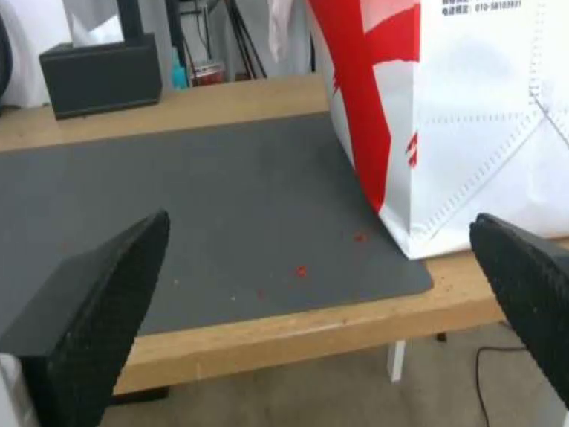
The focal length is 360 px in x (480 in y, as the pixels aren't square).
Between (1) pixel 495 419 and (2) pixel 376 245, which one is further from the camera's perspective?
(1) pixel 495 419

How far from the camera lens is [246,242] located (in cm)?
36.4

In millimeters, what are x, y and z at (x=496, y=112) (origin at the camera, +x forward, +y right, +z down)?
(281, 168, -60)

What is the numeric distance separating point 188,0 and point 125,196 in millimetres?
1682

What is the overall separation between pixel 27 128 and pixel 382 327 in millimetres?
733

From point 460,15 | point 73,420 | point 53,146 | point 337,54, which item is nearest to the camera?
point 73,420

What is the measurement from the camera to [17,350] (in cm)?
6.8

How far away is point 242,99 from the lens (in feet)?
2.48

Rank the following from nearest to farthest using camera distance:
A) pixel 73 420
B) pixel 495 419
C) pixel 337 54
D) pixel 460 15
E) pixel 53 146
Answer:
1. pixel 73 420
2. pixel 460 15
3. pixel 337 54
4. pixel 53 146
5. pixel 495 419

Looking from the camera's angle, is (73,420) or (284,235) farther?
(284,235)

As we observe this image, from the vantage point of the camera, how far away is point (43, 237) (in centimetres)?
38.4

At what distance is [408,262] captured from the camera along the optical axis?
32.0cm

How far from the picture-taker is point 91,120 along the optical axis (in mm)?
716

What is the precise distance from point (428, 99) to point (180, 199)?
291 mm

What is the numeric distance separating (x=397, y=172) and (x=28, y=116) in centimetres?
79.1

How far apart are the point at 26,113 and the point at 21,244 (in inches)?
20.90

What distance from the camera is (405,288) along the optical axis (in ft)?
0.97

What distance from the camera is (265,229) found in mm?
378

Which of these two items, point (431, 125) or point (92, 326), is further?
point (431, 125)

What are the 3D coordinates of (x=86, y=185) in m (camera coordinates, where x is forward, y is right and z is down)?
(0.480, -0.263, -0.027)

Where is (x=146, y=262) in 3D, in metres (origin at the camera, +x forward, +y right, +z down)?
(0.104, -0.040, 0.011)

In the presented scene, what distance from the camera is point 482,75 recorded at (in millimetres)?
274

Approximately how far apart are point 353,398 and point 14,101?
44.90 inches
